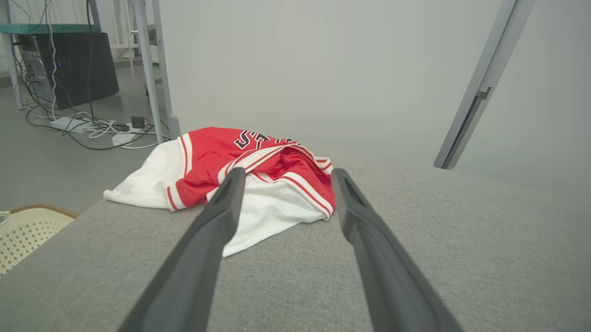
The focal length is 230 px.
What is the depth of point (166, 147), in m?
0.357
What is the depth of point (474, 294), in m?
0.206
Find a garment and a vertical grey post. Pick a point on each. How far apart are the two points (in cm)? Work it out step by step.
Garment: at (288, 199), depth ~ 26.2 cm
Vertical grey post: at (511, 16), depth ~ 52.6 cm
Gap in the image plane ~ 68.1 cm
Depth gap = 52.6 - 26.2 = 26.4 cm
Straight-line distance = sqrt(gap in the image plane**2 + depth gap**2) = sqrt(68.1**2 + 26.4**2) = 73.0 cm
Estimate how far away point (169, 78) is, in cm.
84.3
